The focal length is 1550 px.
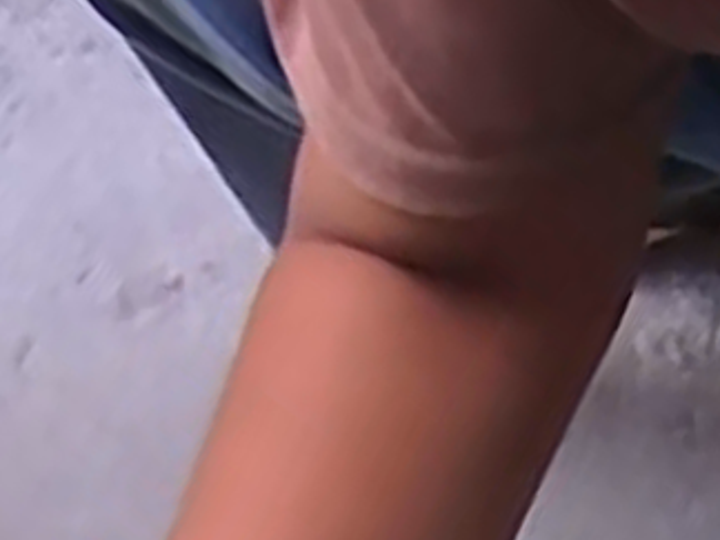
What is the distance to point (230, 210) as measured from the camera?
802 mm

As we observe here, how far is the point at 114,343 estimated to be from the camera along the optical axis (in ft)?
2.57

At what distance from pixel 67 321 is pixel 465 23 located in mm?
506

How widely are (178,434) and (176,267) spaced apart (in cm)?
9.5

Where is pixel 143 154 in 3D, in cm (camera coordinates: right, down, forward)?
(-11.2, -6.0, 84.0)

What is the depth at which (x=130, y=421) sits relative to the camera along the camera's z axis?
0.75 m

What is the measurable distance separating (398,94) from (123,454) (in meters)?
0.43

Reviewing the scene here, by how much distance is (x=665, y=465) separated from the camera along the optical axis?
67.7cm

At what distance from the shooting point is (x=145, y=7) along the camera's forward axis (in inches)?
17.17

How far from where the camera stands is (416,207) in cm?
36.5

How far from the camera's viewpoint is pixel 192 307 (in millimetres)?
784

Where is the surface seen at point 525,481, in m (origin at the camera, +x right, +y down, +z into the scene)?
(0.043, 0.055, 0.399)

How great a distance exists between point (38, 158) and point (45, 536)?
0.23m

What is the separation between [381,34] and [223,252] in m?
0.47

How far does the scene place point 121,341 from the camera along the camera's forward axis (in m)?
0.78

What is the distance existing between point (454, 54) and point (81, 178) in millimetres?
545

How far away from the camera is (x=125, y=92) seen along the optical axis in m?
0.87

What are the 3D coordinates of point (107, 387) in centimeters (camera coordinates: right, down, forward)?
(-12.1, 5.7, 76.7)
